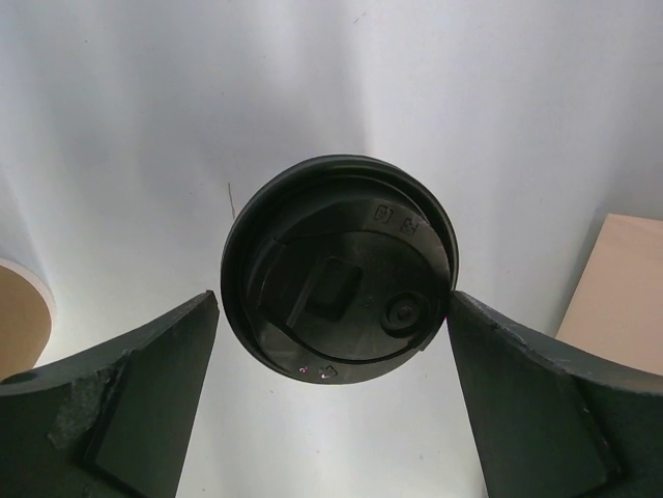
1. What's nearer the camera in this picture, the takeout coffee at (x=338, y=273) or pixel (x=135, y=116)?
The takeout coffee at (x=338, y=273).
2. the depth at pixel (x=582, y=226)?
Roughly 27.2 centimeters.
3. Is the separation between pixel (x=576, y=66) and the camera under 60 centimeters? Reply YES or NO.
YES.
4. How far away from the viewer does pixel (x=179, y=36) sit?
Roughly 18.7 centimeters.
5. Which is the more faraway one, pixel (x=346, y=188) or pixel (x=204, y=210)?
Pixel (x=204, y=210).
